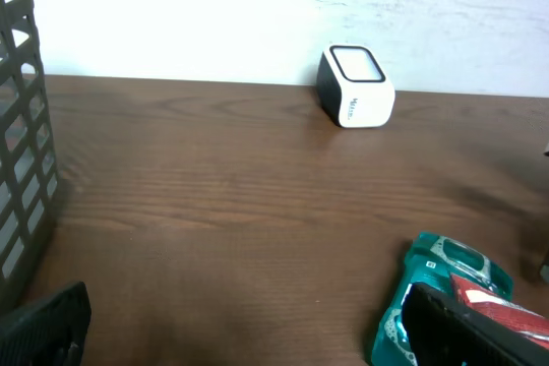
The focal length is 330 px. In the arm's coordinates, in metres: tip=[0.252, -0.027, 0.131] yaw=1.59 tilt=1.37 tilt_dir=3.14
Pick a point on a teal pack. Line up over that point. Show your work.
Teal pack: at (439, 257)
Going straight down, the gripper lands: below the picture
Error right in the picture ≈ 0.165 m
Error up in the picture ≈ 0.115 m
Picture right, in the arm's axes = (cos(yaw), sin(yaw)) = (cos(1.59), sin(1.59)) = (-0.019, 1.000)
Picture up, in the arm's axes = (-sin(yaw), cos(yaw)) = (-1.000, -0.019)
Move = error right · picture right + error up · picture up = 0.165 · (-0.019, 1.000) + 0.115 · (-1.000, -0.019) = (-0.118, 0.163) m
Target = tip + move = (0.252, -0.027) + (-0.118, 0.163) = (0.134, 0.136) m
Distance to move = √((-0.118)² + 0.163²) = 0.201 m
Lined up before the move (within 0.02 m)? 0.201 ≥ 0.02, so no
